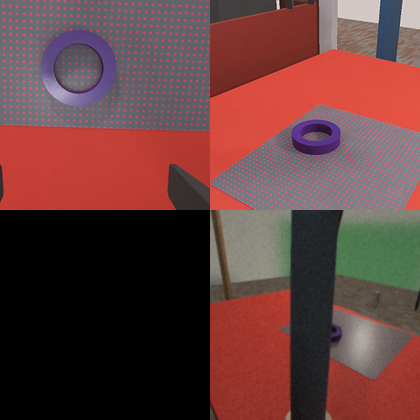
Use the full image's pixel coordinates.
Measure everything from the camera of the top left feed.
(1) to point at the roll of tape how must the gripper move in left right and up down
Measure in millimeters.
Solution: 37 mm to the right and 21 mm up in the end effector's frame.
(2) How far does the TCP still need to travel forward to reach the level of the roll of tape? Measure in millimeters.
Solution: Estimated 282 mm.
